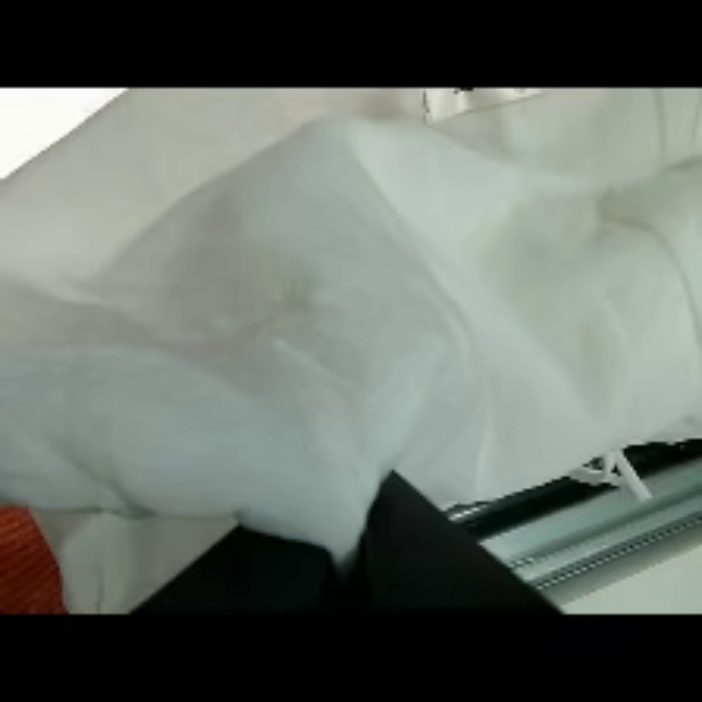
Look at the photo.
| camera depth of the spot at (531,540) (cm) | 33.1 |
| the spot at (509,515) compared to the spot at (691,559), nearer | spot at (509,515) |
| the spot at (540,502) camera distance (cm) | 32.8 |
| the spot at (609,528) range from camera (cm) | 34.8 |
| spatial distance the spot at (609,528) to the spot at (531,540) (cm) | 4.5 |
